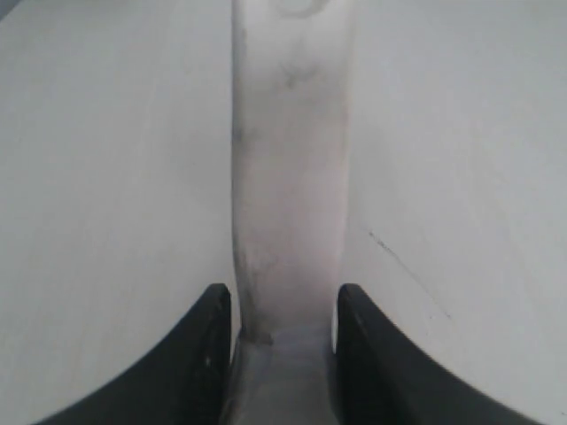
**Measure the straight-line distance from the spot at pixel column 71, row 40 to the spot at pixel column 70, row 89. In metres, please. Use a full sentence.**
Measured in 3D, the distance from the spot at pixel column 71, row 40 to the spot at pixel column 70, row 89 is 0.092m.

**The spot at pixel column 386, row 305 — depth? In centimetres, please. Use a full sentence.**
Along the camera's viewing axis, the spot at pixel column 386, row 305 is 22.0cm out.

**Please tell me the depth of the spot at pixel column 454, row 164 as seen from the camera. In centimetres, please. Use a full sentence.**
The estimated depth of the spot at pixel column 454, row 164 from the camera is 29.4cm.

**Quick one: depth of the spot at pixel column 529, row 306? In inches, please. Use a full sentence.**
The spot at pixel column 529, row 306 appears at a camera distance of 8.6in.

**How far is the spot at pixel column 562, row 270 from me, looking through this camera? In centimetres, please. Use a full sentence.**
The spot at pixel column 562, row 270 sits 23.4cm from the camera.

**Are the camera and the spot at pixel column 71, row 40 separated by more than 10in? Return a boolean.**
true

